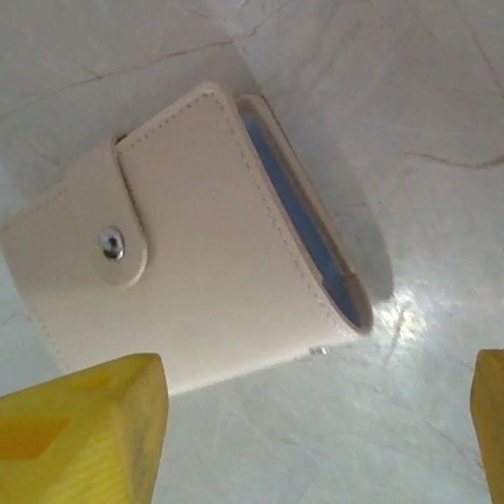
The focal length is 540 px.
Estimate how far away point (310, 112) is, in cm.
14.7
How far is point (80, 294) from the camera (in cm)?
16.5
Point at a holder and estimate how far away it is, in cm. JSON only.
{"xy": [185, 273], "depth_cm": 14.8}
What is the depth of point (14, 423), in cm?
7.1
